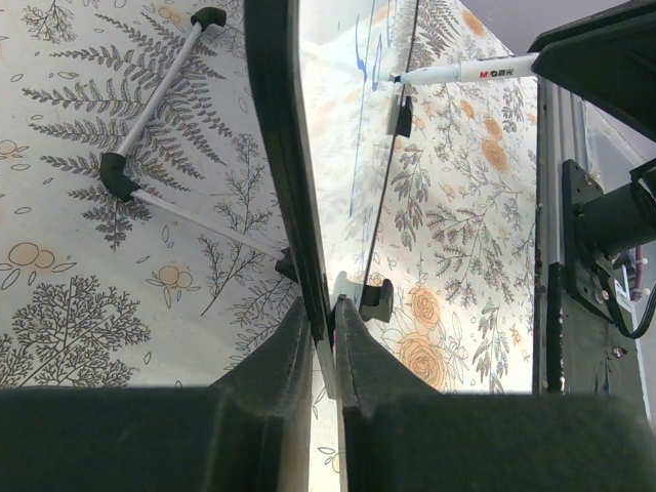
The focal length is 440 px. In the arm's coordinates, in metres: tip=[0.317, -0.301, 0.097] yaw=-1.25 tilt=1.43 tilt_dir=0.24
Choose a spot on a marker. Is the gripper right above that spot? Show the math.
Marker: pixel (509, 67)
Going straight down, the gripper lands at: (230, 369)
Error right in the image ≈ 0.073 m
Error up in the image ≈ 0.124 m
Image right, in the arm's axes = (cos(yaw), sin(yaw)) = (cos(-1.25), sin(-1.25)) = (0.315, -0.949)
Image up, in the arm's axes = (-sin(yaw), cos(yaw)) = (0.949, 0.315)
Move = error right × image right + error up × image up = 0.073 × (0.315, -0.949) + 0.124 × (0.949, 0.315) = (0.141, -0.030) m
Goal = tip + move = (0.317, -0.301) + (0.141, -0.030) = (0.458, -0.331) m
Length of the move = √(0.141² + (-0.030)²) = 0.144 m
Lined up (within 0.02 m)? 0.144 ≥ 0.02, so no
